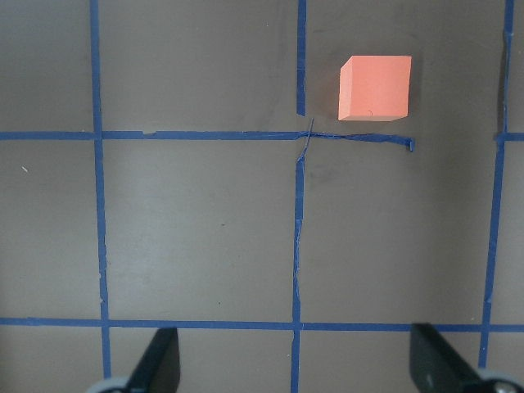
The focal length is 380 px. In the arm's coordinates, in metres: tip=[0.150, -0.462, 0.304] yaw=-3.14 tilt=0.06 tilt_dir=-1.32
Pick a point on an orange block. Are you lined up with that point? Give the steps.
Orange block: pixel (377, 88)
Going straight down, the gripper lands at: (279, 231)
Offset right in the picture ~ 0.102 m
Offset up in the picture ~ 0.156 m
Picture right, in the arm's axes = (cos(yaw), sin(yaw)) = (cos(-3.14), sin(-3.14)) = (-1.000, -0.002)
Picture up, in the arm's axes = (-sin(yaw), cos(yaw)) = (0.002, -1.000)
Move = offset right * picture right + offset up * picture up = 0.102 * (-1.000, -0.002) + 0.156 * (0.002, -1.000) = (-0.102, -0.156) m
New position = tip + move = (0.150, -0.462) + (-0.102, -0.156) = (0.048, -0.618) m
Length of the move = sqrt((-0.102)**2 + (-0.156)**2) = 0.186 m
Lined up (within 0.02 m)? 0.186 >= 0.02, so no
